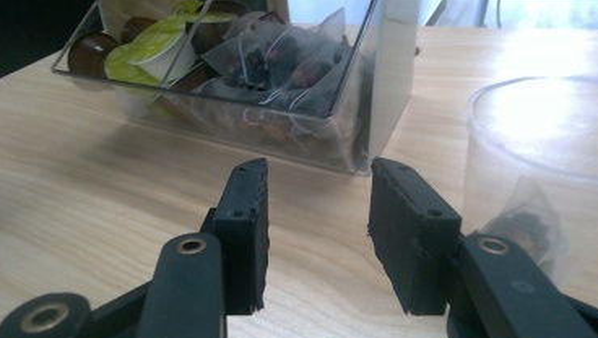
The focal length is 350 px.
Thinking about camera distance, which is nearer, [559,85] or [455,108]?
[559,85]

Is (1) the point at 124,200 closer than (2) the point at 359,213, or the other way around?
(2) the point at 359,213

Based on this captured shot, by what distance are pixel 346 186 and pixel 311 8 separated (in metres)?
0.144

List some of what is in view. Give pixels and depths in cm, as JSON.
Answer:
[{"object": "tea bag", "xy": [527, 225], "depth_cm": 14.1}]

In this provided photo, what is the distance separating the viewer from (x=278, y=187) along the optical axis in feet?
0.856

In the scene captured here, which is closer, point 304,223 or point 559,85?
point 559,85

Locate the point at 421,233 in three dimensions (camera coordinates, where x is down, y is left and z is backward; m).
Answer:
(0.013, -0.026, -0.074)

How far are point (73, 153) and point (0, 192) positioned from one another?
0.065 metres

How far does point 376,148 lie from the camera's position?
0.260 meters

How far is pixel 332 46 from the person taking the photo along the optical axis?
24.9 centimetres

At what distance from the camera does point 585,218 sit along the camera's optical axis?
124 millimetres

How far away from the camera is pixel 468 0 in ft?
7.117

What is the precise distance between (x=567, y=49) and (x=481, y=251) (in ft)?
1.328

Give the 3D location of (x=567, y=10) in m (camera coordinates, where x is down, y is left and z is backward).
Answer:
(-0.811, -1.374, -1.822)

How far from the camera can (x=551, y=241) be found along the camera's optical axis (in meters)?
0.141

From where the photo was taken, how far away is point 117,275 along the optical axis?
0.714 ft

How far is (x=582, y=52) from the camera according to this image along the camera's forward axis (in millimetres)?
356

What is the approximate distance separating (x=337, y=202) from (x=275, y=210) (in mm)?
43
